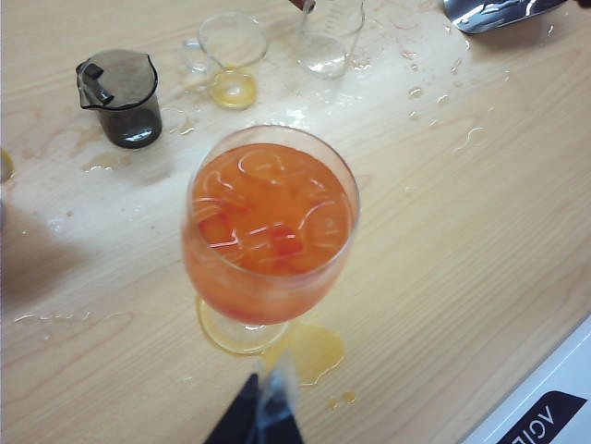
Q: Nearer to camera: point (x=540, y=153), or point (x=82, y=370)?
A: point (x=82, y=370)
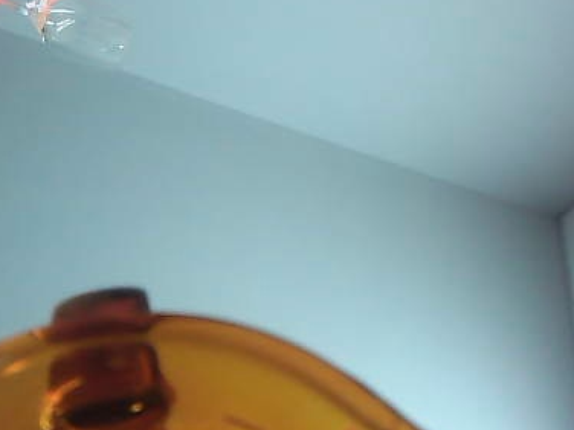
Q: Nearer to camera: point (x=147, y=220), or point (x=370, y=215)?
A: point (x=147, y=220)
